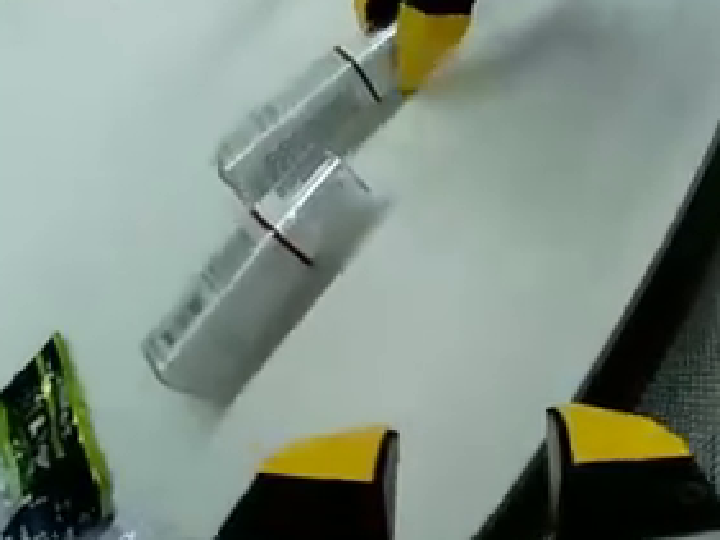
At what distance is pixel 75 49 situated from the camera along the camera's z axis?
46.0cm

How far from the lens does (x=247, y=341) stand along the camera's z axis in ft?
0.747

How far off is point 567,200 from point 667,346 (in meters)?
0.070

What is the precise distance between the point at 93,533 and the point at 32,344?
0.134 meters

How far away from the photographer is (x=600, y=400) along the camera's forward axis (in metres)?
0.184

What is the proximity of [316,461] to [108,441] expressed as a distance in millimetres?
206

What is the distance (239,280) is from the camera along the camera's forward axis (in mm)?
217

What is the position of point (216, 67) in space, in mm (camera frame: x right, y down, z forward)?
(-99, -128, 333)

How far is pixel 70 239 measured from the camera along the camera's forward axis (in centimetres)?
32.7

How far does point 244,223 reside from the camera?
0.736 feet

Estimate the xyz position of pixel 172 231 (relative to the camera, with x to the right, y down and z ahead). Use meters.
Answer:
(-0.103, -0.017, 0.285)

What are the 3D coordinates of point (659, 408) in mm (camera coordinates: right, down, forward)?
(105, 55, 171)

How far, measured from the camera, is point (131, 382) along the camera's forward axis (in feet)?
0.842

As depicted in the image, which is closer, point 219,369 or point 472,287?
point 472,287

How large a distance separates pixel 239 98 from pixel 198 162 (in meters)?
0.046

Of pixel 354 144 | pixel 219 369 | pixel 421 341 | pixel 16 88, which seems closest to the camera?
pixel 421 341

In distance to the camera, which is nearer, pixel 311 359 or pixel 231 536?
pixel 231 536

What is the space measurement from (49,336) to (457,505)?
26.0 centimetres

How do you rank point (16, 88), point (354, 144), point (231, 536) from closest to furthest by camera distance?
1. point (231, 536)
2. point (354, 144)
3. point (16, 88)

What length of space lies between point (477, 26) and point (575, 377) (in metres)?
0.184

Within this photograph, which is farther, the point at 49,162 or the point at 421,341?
the point at 49,162

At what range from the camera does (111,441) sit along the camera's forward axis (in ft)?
0.814

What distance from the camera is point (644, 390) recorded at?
177mm
